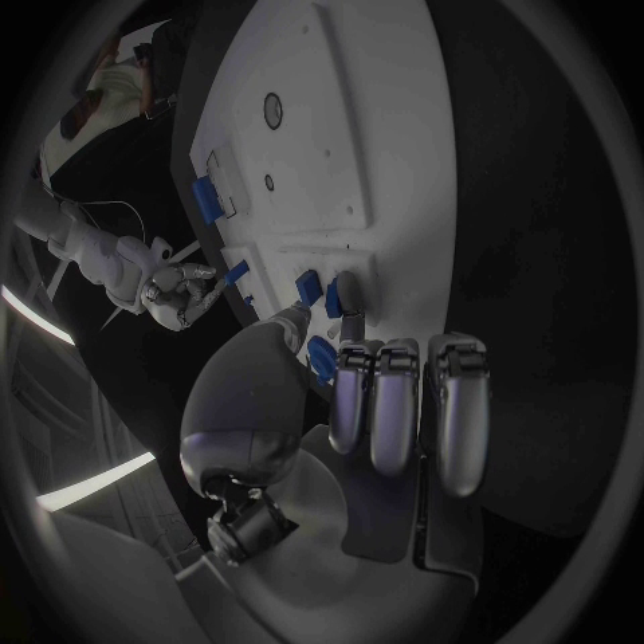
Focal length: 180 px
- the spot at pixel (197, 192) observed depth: 21.5 cm.
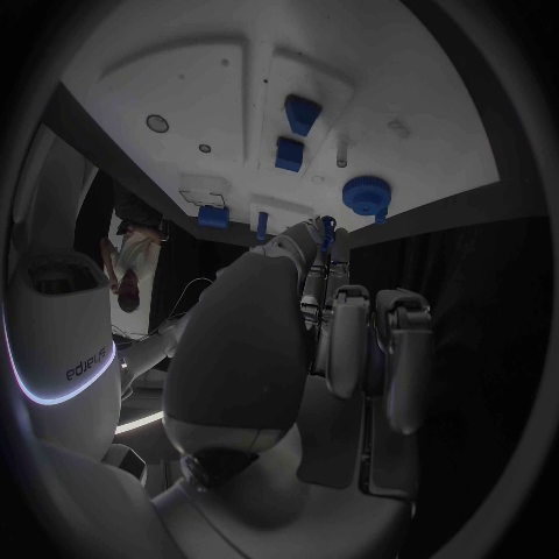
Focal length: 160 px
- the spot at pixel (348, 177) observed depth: 15.8 cm.
